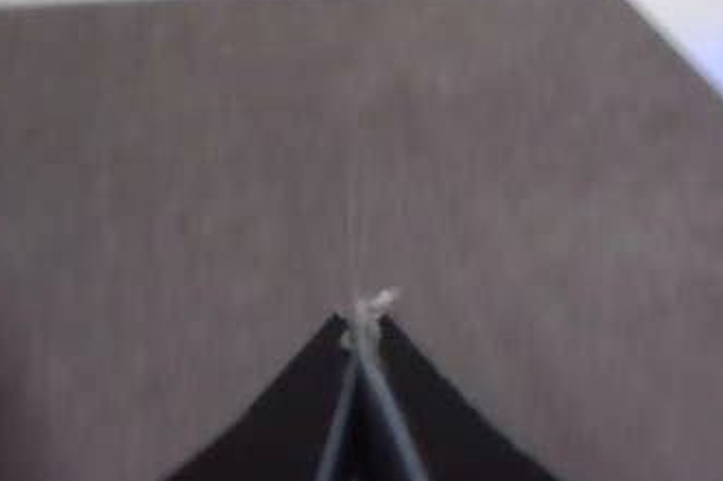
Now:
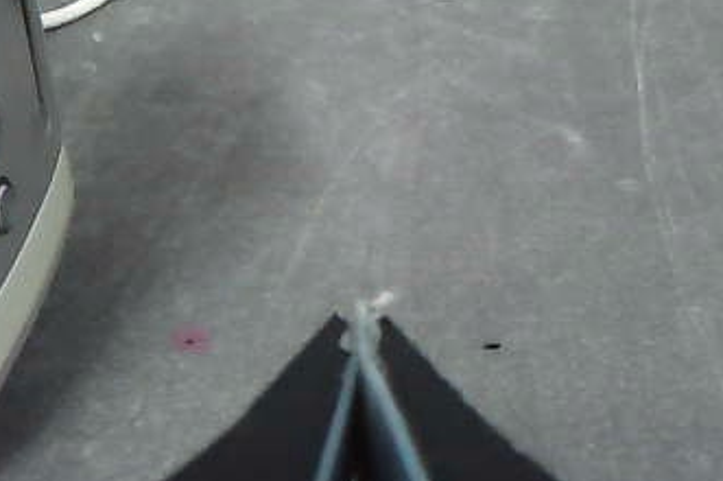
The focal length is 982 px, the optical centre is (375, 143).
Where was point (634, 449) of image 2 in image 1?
out of view
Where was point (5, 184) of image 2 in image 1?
out of view
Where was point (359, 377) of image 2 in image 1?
on the gripper
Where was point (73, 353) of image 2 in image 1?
out of view
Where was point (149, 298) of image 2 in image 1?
out of view
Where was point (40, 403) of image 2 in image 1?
out of view
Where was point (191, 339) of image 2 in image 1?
out of view
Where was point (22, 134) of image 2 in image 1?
out of view
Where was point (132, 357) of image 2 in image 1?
out of view
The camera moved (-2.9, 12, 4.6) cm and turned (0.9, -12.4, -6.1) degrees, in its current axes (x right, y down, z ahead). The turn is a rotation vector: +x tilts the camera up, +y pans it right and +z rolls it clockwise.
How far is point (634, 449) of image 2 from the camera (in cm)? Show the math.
Same point in image 1: out of view, so can't triangulate
Estimated depth: about 26.0 cm
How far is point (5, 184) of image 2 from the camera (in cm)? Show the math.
Same point in image 1: out of view, so can't triangulate
Estimated depth: about 24.3 cm
